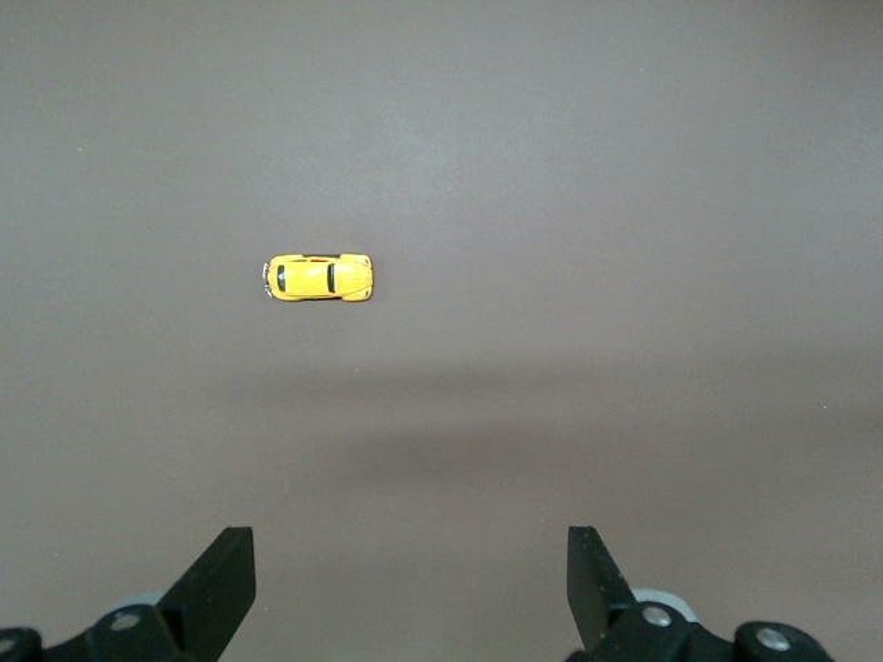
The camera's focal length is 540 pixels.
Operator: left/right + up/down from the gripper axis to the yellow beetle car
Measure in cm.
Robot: left 9.0 centimeters, up 9.1 centimeters
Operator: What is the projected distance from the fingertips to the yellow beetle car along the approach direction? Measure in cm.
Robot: 37.9 centimeters
